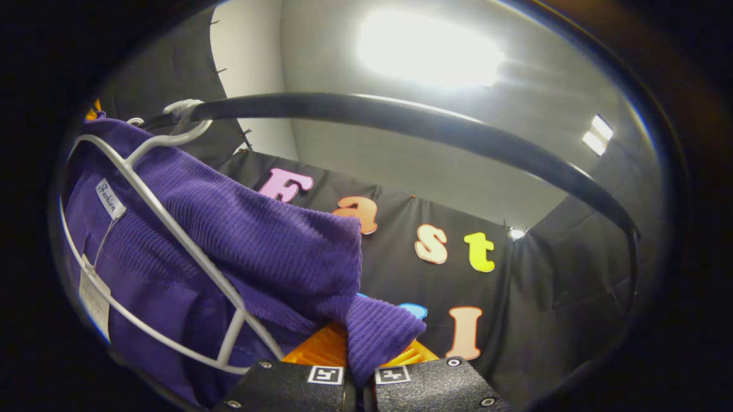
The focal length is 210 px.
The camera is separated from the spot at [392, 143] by 84 in.
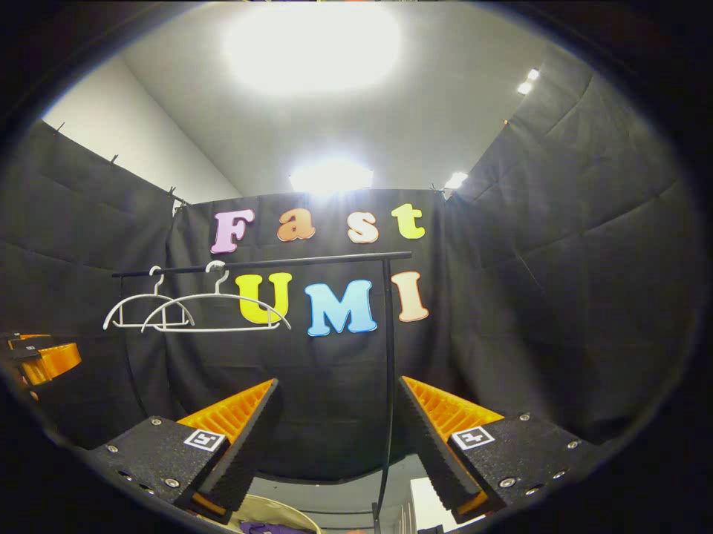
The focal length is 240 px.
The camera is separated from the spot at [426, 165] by 113 in.
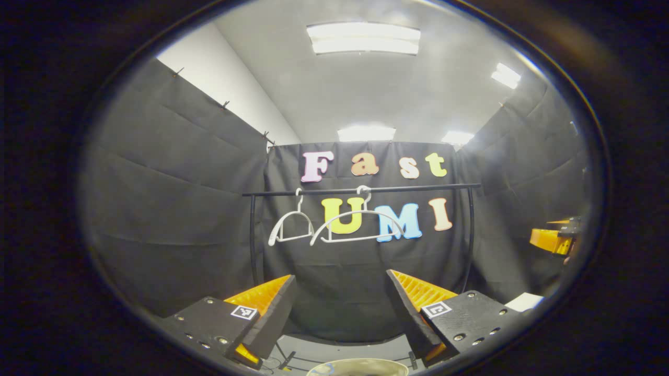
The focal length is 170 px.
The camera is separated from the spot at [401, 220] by 44 in.
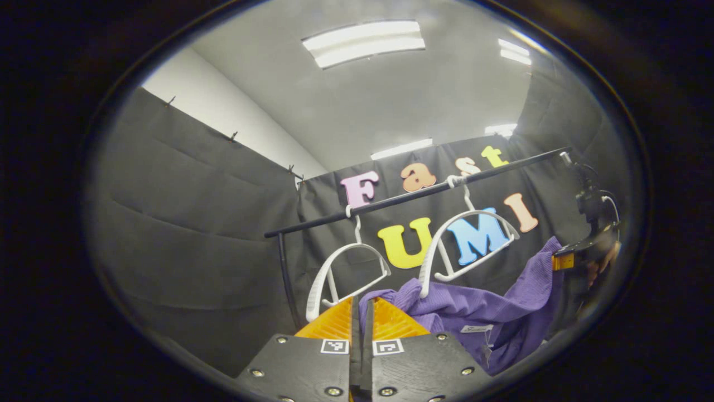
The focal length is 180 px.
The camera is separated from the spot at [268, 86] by 53 in.
